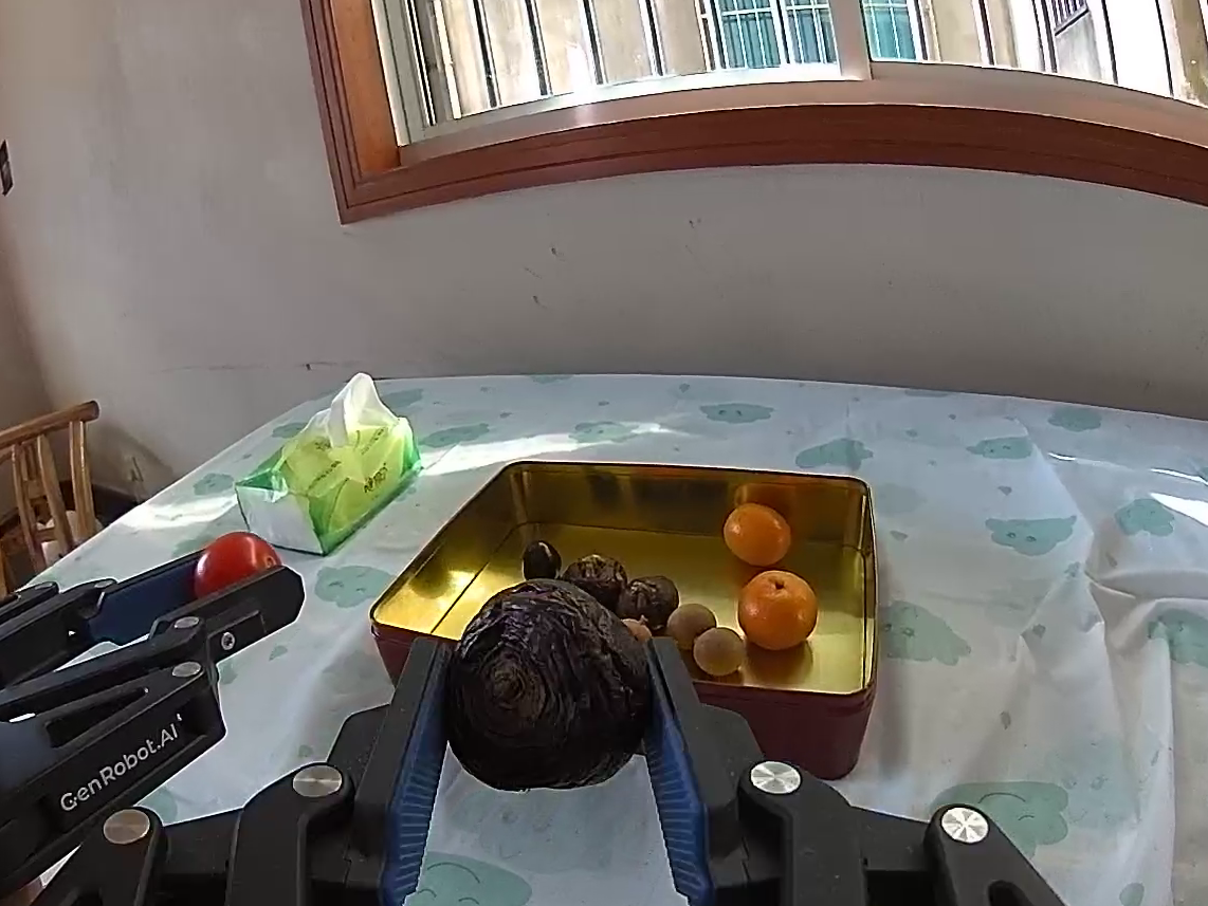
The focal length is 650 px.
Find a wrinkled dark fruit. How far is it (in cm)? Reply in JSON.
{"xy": [548, 685], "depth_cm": 10.2}
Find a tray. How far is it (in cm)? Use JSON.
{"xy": [807, 699], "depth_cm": 22.0}
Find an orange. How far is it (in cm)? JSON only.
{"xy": [778, 604], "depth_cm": 29.8}
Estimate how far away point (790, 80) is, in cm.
63.2
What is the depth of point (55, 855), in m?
0.082
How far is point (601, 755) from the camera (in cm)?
10.1
